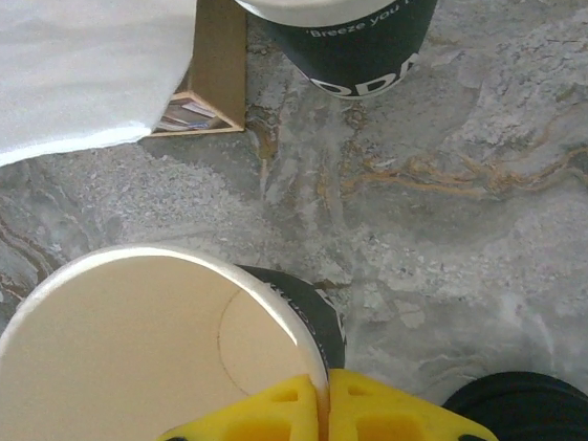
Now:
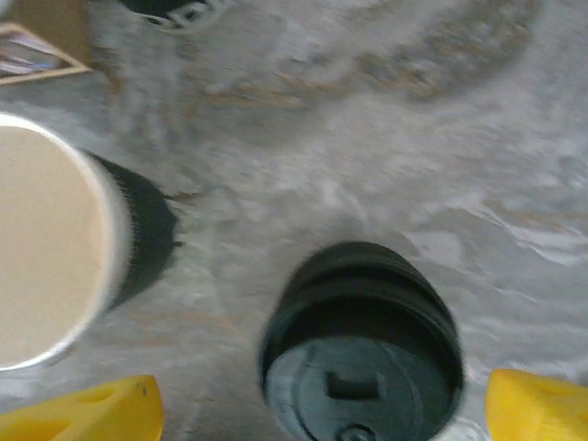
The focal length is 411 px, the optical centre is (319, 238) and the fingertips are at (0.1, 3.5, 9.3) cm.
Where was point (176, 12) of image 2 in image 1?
[365, 83]
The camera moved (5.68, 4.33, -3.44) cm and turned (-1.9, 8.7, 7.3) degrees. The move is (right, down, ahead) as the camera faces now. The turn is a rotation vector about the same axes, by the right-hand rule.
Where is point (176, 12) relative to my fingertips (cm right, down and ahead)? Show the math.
In image 1: (365, 83)
Lens distortion: small
Without the rotation = (365, 83) rotated by (1.9, -8.7, -7.3) degrees = (282, 67)
Disparity in x = 282 - 176 = 106 px
Pixels from centre = 282 - 319 = -37 px
Depth = (focal length * move right - pixels from centre * move ahead) / disparity = (411 * 5.68 - (-37) * (-3.44)) / 106 = (2334.48 - 127.28) / 106 = 2207.2 / 106 = 20.8 cm
Right of the camera ~ -7.3 cm
Down from the camera ~ -11.6 cm
Offset = (right, down, depth) - fingertips = (-7.3, -11.6, 20.8) - (0.1, 3.5, 9.3) = (-7.4, -15.1, 11.5) cm
Between the fingers? no
